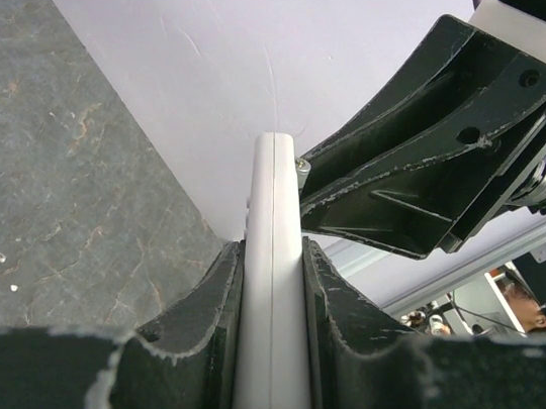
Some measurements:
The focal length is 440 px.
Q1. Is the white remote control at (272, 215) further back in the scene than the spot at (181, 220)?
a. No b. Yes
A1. a

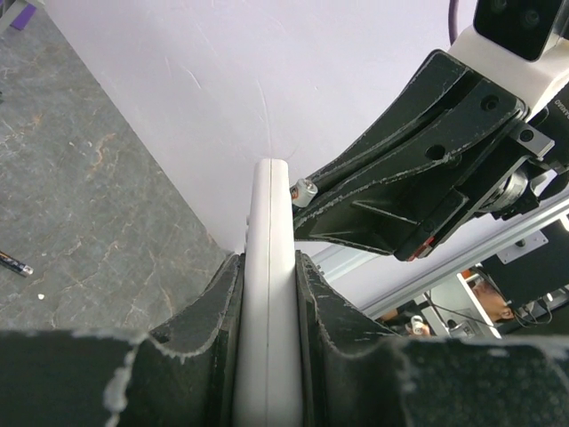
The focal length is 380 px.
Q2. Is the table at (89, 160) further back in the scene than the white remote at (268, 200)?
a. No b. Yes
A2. b

